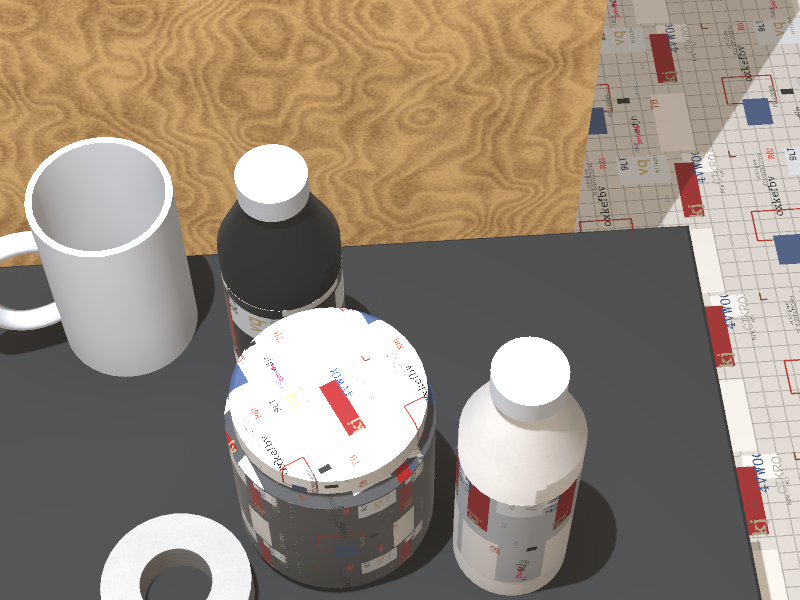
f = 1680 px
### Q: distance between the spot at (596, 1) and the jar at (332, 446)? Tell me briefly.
About 54.8cm apart.

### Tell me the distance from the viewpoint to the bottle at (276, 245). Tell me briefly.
69.9cm, roughly.

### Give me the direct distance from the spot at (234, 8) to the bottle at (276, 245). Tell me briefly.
Best guess: 44.9cm.

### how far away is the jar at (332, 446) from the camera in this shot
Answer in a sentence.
The camera is 67.4cm from the jar at (332, 446).

